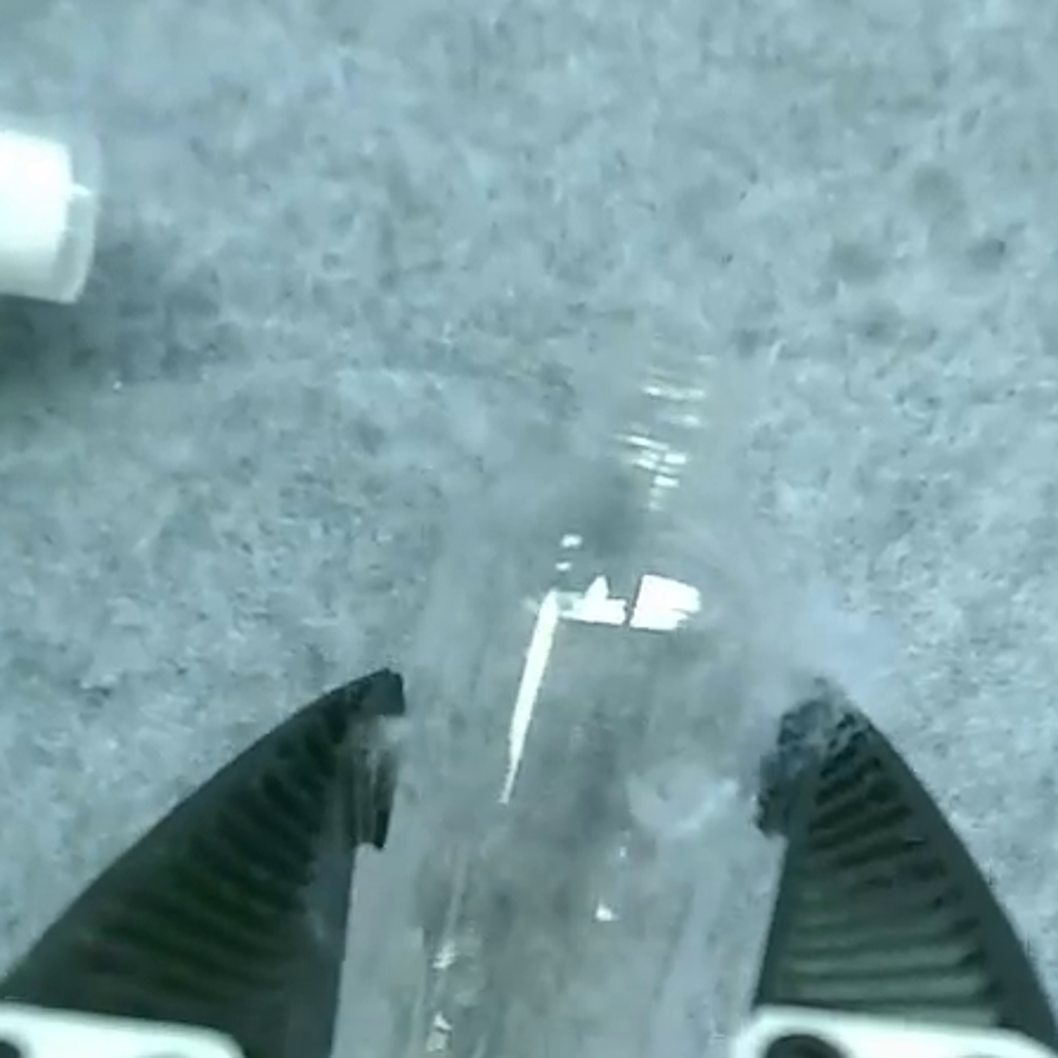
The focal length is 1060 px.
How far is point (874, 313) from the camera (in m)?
0.13
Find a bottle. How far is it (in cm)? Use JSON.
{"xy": [595, 874], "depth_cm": 14.2}
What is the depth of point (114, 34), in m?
0.12
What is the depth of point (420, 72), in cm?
12.3
